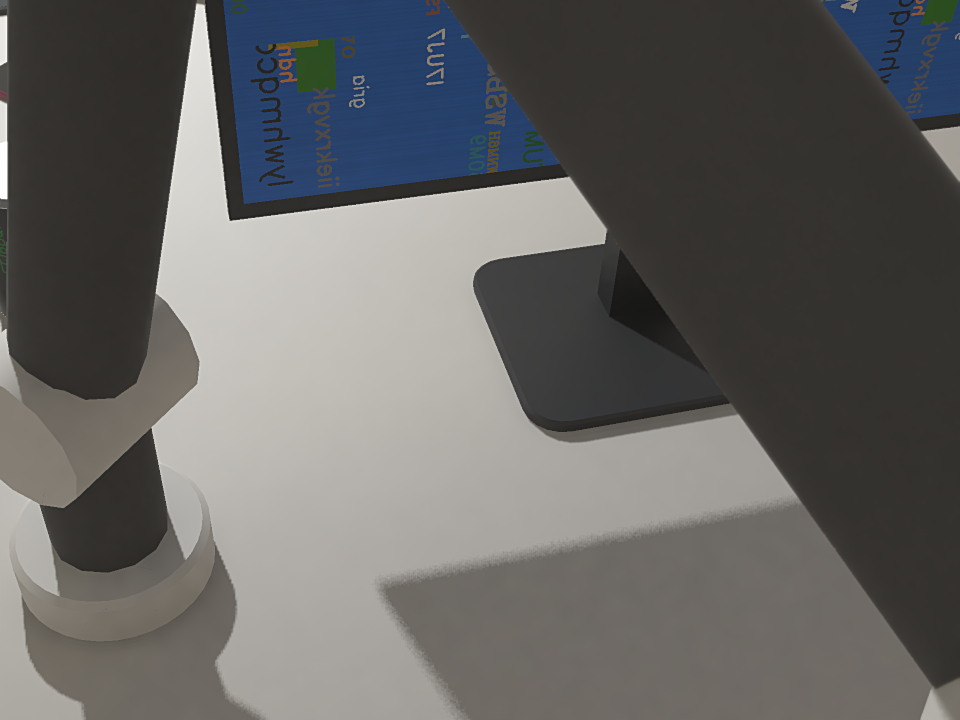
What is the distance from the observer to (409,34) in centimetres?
68.2

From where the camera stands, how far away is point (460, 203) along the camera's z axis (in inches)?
39.05

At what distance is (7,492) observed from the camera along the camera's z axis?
76.6cm

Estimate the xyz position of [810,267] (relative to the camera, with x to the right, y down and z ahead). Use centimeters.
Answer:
(6.2, -1.7, 23.8)

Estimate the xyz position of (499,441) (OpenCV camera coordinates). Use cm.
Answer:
(1.2, 5.2, 81.5)

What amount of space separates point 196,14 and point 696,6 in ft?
3.327

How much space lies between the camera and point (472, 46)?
698 millimetres

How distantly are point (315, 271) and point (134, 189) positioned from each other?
435 millimetres

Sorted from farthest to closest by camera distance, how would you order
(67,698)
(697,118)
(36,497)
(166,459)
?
(166,459)
(67,698)
(36,497)
(697,118)

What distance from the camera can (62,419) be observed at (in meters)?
0.579

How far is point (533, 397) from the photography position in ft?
2.724

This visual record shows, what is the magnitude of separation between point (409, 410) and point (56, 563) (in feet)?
0.800

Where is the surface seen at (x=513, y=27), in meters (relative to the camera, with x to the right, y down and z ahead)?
(0.007, -0.068, 0.260)

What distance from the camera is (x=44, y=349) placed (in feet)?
1.839

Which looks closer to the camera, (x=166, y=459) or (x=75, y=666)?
(x=75, y=666)

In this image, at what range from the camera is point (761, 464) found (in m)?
0.811

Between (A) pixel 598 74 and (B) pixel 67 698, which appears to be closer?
(A) pixel 598 74

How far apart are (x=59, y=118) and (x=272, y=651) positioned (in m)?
0.346

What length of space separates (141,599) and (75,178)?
0.281 m

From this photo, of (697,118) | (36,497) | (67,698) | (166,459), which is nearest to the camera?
(697,118)

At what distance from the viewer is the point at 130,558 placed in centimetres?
68.5

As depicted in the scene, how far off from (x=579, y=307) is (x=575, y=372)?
0.215 ft

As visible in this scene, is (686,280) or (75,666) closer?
(686,280)
